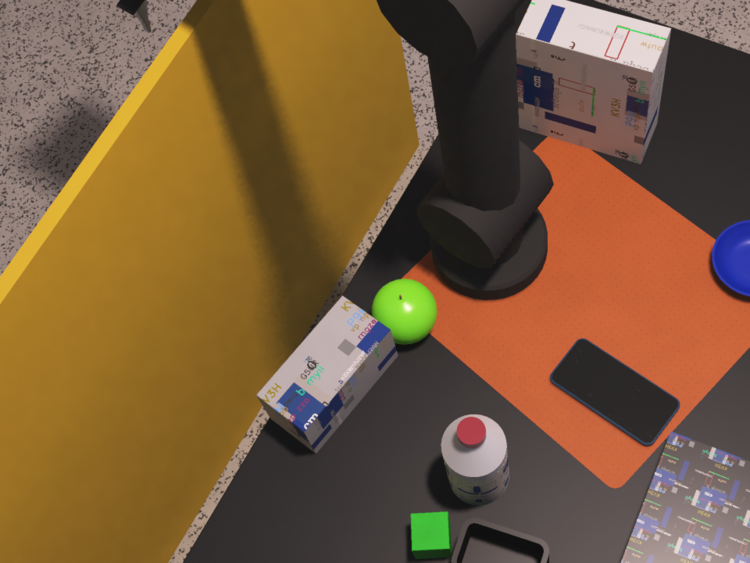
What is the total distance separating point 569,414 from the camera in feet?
4.649

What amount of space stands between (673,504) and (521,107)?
528mm

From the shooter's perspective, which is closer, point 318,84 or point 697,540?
point 697,540

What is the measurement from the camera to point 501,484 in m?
1.352

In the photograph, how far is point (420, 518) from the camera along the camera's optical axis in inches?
52.93

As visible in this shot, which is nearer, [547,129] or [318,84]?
[547,129]

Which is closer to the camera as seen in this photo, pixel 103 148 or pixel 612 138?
pixel 103 148

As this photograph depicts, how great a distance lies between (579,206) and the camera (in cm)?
153.1

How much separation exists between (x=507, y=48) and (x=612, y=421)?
49.5cm

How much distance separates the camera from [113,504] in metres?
1.759

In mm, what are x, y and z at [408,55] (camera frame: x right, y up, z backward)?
(67, 444, -2415)

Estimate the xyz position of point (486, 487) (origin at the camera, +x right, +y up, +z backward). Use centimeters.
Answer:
(12.0, -22.3, -132.5)

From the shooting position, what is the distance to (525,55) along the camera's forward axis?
4.730 ft

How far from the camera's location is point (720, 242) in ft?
4.814

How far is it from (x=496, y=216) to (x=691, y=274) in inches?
11.07

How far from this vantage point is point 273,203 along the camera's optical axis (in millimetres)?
1838

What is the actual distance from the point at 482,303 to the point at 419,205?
17.5 centimetres
